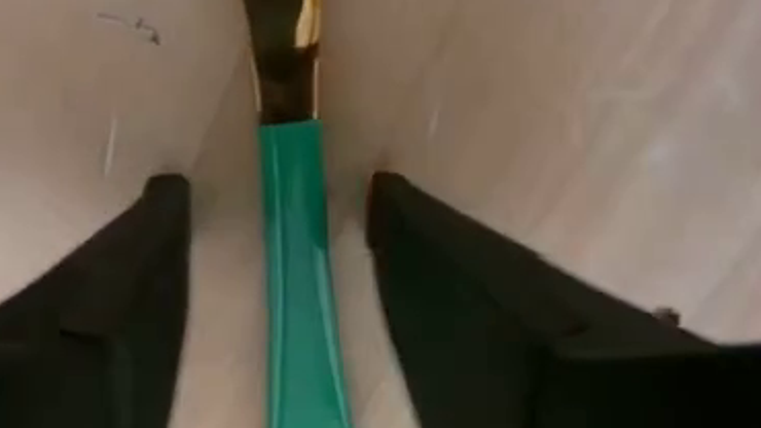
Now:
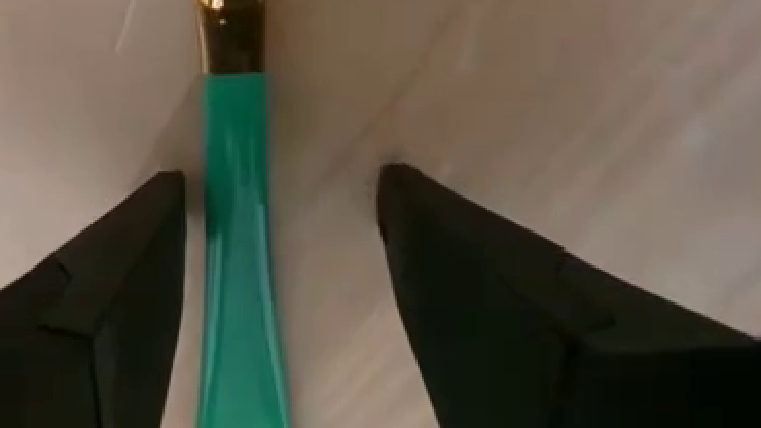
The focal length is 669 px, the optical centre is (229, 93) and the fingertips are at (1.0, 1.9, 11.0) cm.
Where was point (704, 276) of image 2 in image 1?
[687, 285]
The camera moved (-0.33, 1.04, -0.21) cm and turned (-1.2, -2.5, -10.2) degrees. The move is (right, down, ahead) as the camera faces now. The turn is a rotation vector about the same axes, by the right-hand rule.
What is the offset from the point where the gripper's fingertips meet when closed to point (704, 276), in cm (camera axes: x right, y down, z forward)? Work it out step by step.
In image 1: (687, 285)
Lens distortion: small
Corrected for the turn = (687, 285) rotated by (1.2, 2.5, 10.2) degrees = (686, 358)
Disparity in y = 358 - 276 = 82 px
Pixels from centre = 358 - 93 = 265 px
Depth = (focal length * move down - pixels from centre * move ahead) / disparity = (669 * 1.04 - 265 * (-0.21)) / 82 = (695.76 - (-55.65)) / 82 = 751.41 / 82 = 9.2 cm
Right of the camera = (x - centre x) * depth / focal length = (704 - 229) * 9.2 / 669 = 6.5 cm
Down from the camera = (y - centre y) * depth / focal length = (276 - 93) * 9.2 / 669 = 2.5 cm
From the fingertips = (right, down, depth) - fingertips = (6.5, 2.5, 9.2) - (1.0, 1.9, 11.0) = (5.5, 0.6, -1.8) cm
Between the fingers? no
